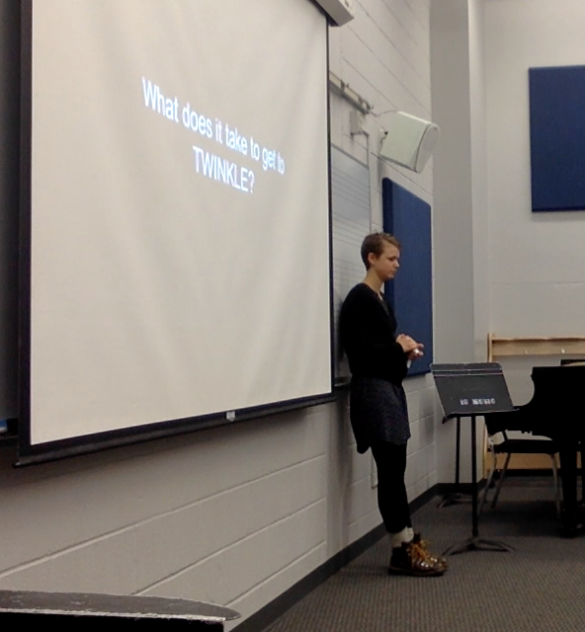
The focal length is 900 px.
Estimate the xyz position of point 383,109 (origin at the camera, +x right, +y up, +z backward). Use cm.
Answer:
(51, 115, -500)

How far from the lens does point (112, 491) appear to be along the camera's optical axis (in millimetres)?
2160

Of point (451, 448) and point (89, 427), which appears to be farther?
point (451, 448)

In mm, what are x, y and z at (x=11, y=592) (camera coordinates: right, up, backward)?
(-325, -320, -1040)

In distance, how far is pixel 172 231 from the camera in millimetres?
2344

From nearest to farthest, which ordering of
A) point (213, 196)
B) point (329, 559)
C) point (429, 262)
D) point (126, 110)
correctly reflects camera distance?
1. point (126, 110)
2. point (213, 196)
3. point (329, 559)
4. point (429, 262)

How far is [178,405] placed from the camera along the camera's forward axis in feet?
7.75

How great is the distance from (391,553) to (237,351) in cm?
177

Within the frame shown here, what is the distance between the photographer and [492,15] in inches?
287

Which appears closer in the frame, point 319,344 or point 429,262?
point 319,344

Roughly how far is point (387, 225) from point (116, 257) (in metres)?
3.02

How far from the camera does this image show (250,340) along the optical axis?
2846 millimetres

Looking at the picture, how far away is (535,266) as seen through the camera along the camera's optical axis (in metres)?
7.13

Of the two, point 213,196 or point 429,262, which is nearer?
point 213,196

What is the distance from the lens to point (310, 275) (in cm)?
338

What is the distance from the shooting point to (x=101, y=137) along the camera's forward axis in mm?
2021

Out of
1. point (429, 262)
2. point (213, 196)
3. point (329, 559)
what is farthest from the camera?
point (429, 262)

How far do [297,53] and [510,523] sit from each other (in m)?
3.01

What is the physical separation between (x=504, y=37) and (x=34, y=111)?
6199 millimetres

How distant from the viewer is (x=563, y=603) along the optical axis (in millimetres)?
3408

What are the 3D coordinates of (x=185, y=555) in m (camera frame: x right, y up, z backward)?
(-0.30, -0.67, -2.52)

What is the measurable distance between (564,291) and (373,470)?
3.23 meters

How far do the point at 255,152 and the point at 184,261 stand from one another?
2.16 ft
